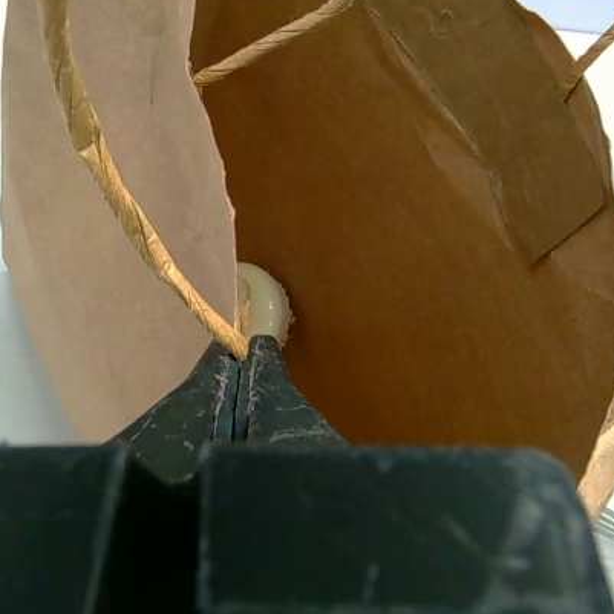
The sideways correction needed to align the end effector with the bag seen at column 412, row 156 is 65 mm right.
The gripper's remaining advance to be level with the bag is 120 mm.
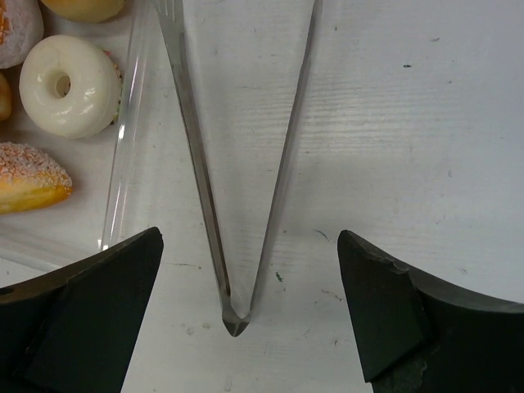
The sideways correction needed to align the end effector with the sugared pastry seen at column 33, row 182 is 151 mm left.
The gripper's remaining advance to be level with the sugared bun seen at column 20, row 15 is 146 mm.
